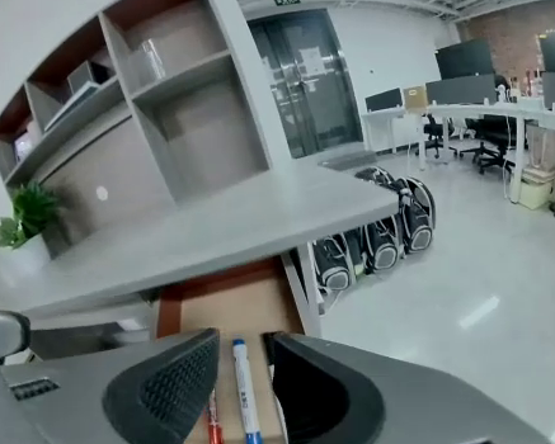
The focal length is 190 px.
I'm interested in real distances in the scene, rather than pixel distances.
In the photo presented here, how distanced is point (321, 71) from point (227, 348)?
3620 millimetres

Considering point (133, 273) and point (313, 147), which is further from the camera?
point (313, 147)

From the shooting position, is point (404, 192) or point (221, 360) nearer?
point (221, 360)

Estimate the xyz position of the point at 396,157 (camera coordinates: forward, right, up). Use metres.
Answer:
(2.869, 1.940, 1.036)

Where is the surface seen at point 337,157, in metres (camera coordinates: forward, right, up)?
(3.023, 0.970, 1.028)

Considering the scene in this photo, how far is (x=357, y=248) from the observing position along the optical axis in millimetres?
919

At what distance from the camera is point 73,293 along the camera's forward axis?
141 millimetres

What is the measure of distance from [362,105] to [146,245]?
367.4cm

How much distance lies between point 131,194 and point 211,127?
0.343 m

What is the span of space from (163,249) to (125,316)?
5.46 inches

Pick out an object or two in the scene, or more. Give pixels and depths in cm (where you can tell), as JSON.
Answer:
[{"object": "blue marker", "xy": [247, 405], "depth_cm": 16.0}, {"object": "red marker", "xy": [216, 425]}, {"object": "open drawer", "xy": [221, 306], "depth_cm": 25.7}]

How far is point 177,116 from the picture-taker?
0.463m

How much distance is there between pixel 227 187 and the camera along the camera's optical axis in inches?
15.27

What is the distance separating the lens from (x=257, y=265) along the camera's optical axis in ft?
0.927

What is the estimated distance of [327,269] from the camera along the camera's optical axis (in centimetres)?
85.6

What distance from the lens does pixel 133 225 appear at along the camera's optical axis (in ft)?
1.171

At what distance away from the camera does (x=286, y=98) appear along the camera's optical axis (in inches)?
109.58
